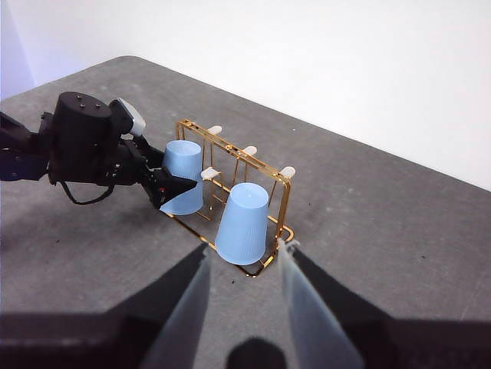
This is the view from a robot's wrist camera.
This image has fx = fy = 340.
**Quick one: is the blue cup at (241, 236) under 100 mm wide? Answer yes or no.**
Yes

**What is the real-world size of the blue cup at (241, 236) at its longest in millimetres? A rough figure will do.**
124 mm

